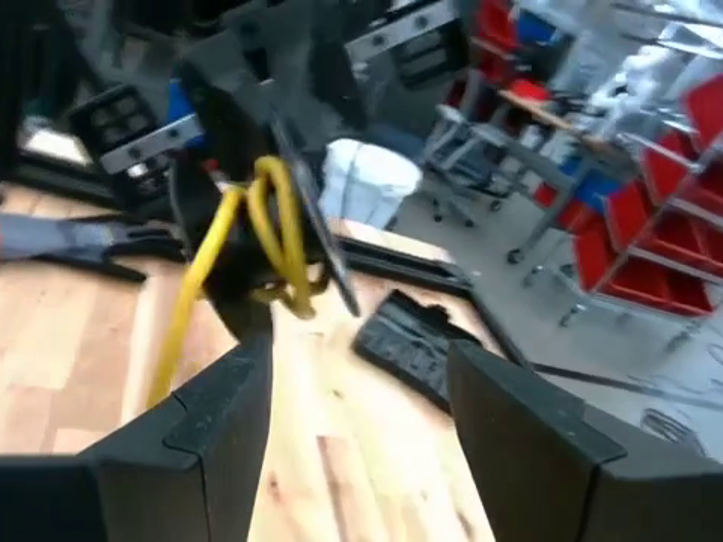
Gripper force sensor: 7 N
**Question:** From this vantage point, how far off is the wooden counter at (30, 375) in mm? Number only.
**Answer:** 369

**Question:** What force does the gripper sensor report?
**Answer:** 7 N

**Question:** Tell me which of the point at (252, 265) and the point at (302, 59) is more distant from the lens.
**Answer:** point at (302, 59)

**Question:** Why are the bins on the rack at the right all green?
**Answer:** They aren't green; most of the bins on that rack are red.

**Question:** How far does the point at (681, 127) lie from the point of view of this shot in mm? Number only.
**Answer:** 2863

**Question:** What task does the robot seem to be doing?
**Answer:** It seems to be handling a flexible yellow strand, perhaps tying or untangling it.

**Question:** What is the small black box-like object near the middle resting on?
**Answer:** The wooden tabletop

